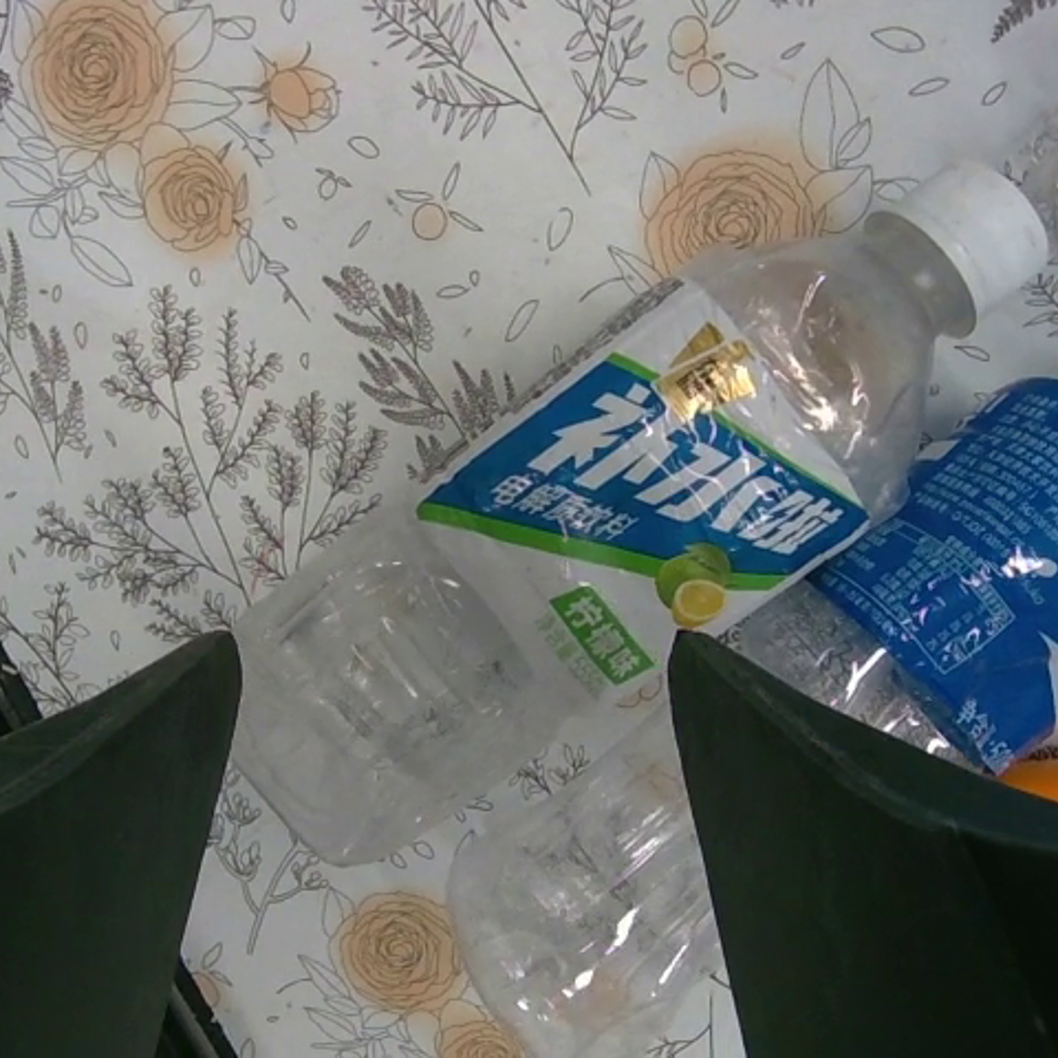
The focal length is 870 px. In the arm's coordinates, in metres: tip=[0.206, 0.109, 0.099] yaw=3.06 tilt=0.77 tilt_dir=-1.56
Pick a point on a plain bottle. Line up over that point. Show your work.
Plain bottle: at (605, 895)
Where the gripper would land: (467, 621)
Error right in the image ~ 0.033 m
Error up in the image ~ -0.092 m
Image right, in the arm's axes = (cos(yaw), sin(yaw)) = (cos(3.06), sin(3.06)) = (-0.997, 0.082)
Image up, in the arm's axes = (-sin(yaw), cos(yaw)) = (-0.082, -0.997)
Move = error right * image right + error up * image up = 0.033 * (-0.997, 0.082) + (-0.092) * (-0.082, -0.997) = (-0.025, 0.094) m
Target = tip + move = (0.206, 0.109) + (-0.025, 0.094) = (0.181, 0.203) m
Length of the move = sqrt((-0.025)**2 + 0.094**2) = 0.097 m
Lined up to begin with (within 0.02 m)? 0.097 >= 0.02, so no
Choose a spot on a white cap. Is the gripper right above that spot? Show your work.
White cap: at (979, 221)
Where the gripper would land: (467, 621)
Error right in the image ~ 0.099 m
Error up in the image ~ 0.078 m
Image right, in the arm's axes = (cos(yaw), sin(yaw)) = (cos(3.06), sin(3.06)) = (-0.997, 0.082)
Image up, in the arm's axes = (-sin(yaw), cos(yaw)) = (-0.082, -0.997)
Move = error right * image right + error up * image up = 0.099 * (-0.997, 0.082) + 0.078 * (-0.082, -0.997) = (-0.105, -0.070) m
Target = tip + move = (0.206, 0.109) + (-0.105, -0.070) = (0.101, 0.039) m
Length of the move = sqrt((-0.105)**2 + (-0.070)**2) = 0.126 m
Lined up (within 0.02 m)? 0.126 >= 0.02, so no
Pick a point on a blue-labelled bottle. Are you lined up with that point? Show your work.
Blue-labelled bottle: at (1012, 554)
Where the gripper would land: (467, 621)
Error right in the image ~ 0.104 m
Error up in the image ~ 0.015 m
Image right, in the arm's axes = (cos(yaw), sin(yaw)) = (cos(3.06), sin(3.06)) = (-0.997, 0.082)
Image up, in the arm's axes = (-sin(yaw), cos(yaw)) = (-0.082, -0.997)
Move = error right * image right + error up * image up = 0.104 * (-0.997, 0.082) + 0.015 * (-0.082, -0.997) = (-0.105, -0.006) m
Target = tip + move = (0.206, 0.109) + (-0.105, -0.006) = (0.101, 0.103) m
Length of the move = sqrt((-0.105)**2 + (-0.006)**2) = 0.105 m
Lined up (within 0.02 m)? 0.105 >= 0.02, so no
